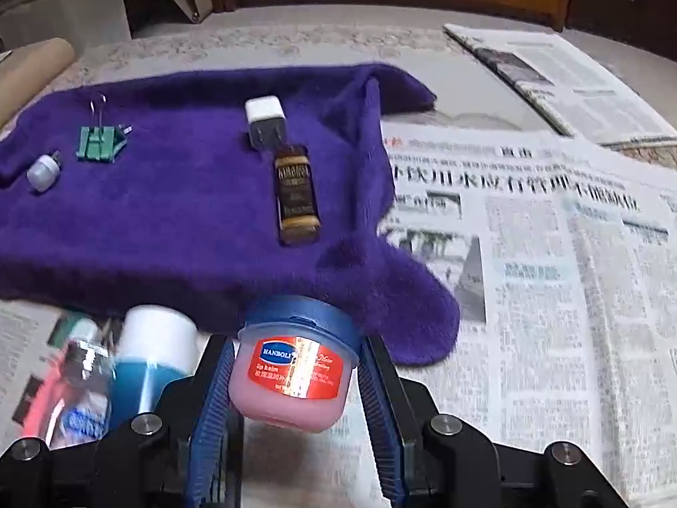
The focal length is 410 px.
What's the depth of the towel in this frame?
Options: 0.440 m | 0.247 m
0.247 m
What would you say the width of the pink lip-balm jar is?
0.032 m
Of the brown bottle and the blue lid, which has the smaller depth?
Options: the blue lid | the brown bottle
the blue lid
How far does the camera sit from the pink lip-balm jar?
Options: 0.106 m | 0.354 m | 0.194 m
0.106 m
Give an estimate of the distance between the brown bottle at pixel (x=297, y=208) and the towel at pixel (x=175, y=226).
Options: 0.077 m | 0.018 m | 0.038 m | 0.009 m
0.077 m
